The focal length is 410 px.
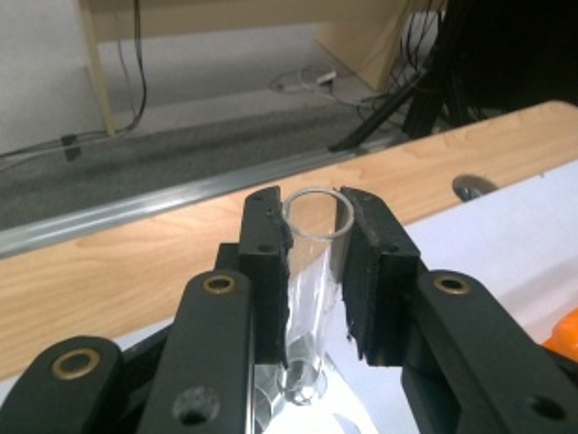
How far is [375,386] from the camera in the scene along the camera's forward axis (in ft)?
0.742

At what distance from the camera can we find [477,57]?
1.318 meters

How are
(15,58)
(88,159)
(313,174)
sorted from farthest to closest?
(15,58) → (88,159) → (313,174)

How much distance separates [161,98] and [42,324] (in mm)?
1531

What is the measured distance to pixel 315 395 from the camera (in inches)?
5.41

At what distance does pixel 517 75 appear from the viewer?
4.065 feet

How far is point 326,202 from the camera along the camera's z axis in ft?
0.322

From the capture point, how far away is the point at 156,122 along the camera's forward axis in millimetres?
1510

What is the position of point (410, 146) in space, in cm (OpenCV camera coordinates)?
(12.5, -7.2, 42.6)

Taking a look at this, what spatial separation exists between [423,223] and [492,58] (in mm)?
1211

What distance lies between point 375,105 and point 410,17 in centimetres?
35.9

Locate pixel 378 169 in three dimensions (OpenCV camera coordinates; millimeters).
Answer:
(85, -46, 394)

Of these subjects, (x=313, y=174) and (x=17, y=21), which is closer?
(x=313, y=174)

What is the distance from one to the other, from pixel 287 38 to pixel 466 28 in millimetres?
1103

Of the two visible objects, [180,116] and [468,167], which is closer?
[468,167]

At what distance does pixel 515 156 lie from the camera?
436 mm

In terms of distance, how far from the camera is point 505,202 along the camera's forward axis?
1.146 ft

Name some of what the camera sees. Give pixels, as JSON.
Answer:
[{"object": "clear open-topped test tube", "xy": [313, 264]}]
